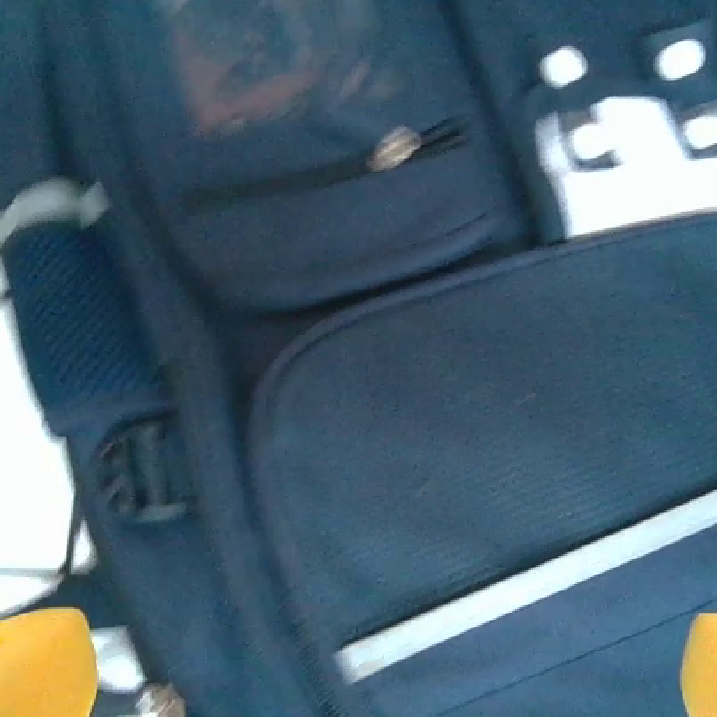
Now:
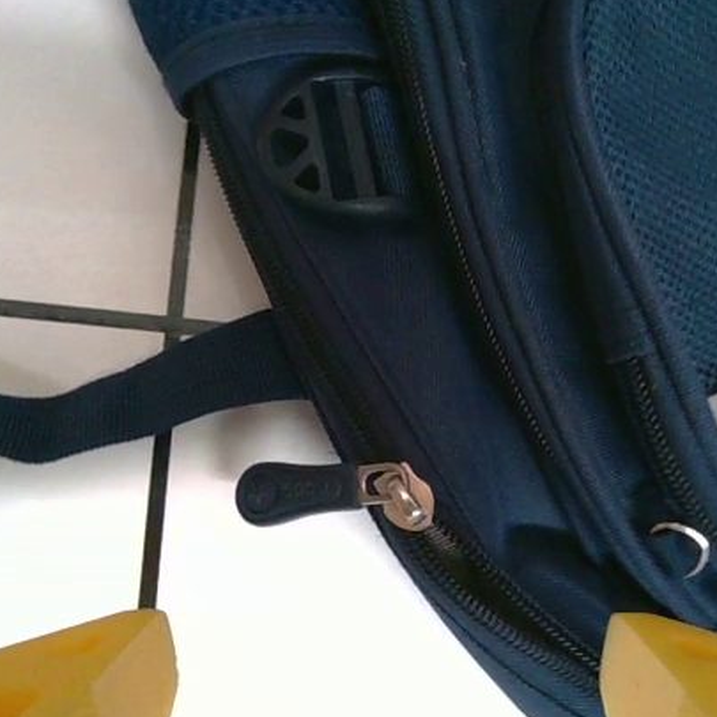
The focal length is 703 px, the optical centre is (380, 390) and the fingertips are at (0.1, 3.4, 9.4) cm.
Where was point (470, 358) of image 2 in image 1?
[224, 605]
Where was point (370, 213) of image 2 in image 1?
[155, 521]
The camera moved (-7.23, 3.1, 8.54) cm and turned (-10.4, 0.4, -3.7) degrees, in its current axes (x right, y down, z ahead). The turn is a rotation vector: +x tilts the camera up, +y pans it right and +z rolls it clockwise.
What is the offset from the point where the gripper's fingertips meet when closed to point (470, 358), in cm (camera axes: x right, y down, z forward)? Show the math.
In image 1: (224, 605)
Lens distortion: small
With the camera's turn undone = (224, 605) rotated by (10.4, -0.4, 3.7) degrees = (216, 462)
Shift in x = 216 - 470 = -254 px
Pixels from centre = 216 - 380 = -164 px
Depth = (focal length × move right - pixels from centre × move ahead) / shift = (703 × (-7.23) - (-164) × 8.54) / (-254) = (-5082.69 - (-1400.56)) / (-254) = -3682.13 / (-254) = 14.5 cm
Right of the camera = (x - centre x) × depth / focal length = (470 - 380) × 14.5 / 703 = 1.9 cm
Down from the camera = (y - centre y) × depth / focal length = (358 - 390) × 14.5 / 703 = -0.7 cm
From the fingertips = (right, down, depth) - fingertips = (1.9, -0.7, 14.5) - (0.1, 3.4, 9.4) = (1.8, -4.1, 5.1) cm
Between the fingers? no
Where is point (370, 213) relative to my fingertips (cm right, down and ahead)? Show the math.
In image 1: (155, 521)
Lens distortion: small
With the camera's turn undone = (155, 521) rotated by (10.4, -0.4, 3.7) degrees = (149, 377)
Shift in x = 149 - 370 = -221 px
Pixels from centre = 149 - 380 = -231 px
Depth = (focal length × move right - pixels from centre × move ahead) / shift = (703 × (-7.23) - (-231) × 8.54) / (-221) = (-5082.69 - (-1972.74)) / (-221) = -3109.95 / (-221) = 14.1 cm
Right of the camera = (x - centre x) × depth / focal length = (370 - 380) × 14.1 / 703 = -0.2 cm
Down from the camera = (y - centre y) × depth / focal length = (213 - 390) × 14.1 / 703 = -3.6 cm
From the fingertips = (right, down, depth) - fingertips = (-0.2, -3.6, 14.1) - (0.1, 3.4, 9.4) = (-0.3, -7.0, 4.7) cm
Between the fingers? no
